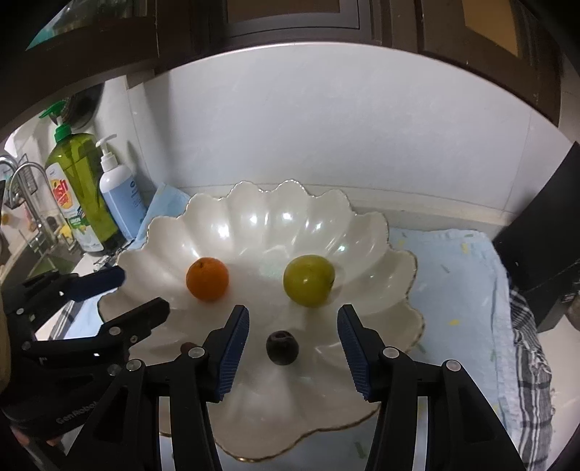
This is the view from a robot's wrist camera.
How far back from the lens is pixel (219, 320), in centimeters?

20.3 centimeters.

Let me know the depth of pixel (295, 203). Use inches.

10.6 inches.

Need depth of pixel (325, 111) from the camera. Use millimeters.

216 millimeters.

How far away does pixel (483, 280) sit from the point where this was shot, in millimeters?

198 millimeters.

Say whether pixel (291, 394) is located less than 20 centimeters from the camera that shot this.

Yes.

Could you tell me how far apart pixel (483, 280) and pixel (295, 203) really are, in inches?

10.2 inches.

